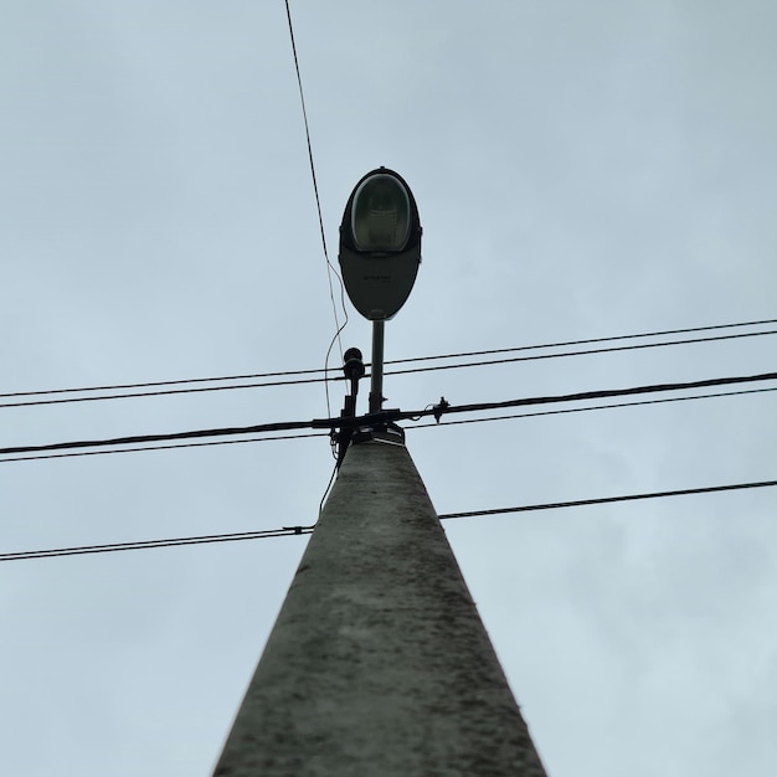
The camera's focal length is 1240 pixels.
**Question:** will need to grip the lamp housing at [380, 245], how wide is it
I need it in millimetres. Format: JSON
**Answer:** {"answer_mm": 309}

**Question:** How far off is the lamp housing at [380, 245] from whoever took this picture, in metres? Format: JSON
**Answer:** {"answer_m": 4.816}

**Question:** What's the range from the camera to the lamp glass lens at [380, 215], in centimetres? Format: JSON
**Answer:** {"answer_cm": 472.5}

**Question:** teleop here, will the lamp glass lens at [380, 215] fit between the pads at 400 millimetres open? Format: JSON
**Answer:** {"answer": true}

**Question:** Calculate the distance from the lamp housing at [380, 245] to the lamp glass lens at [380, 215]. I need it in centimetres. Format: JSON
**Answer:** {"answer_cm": 13.7}

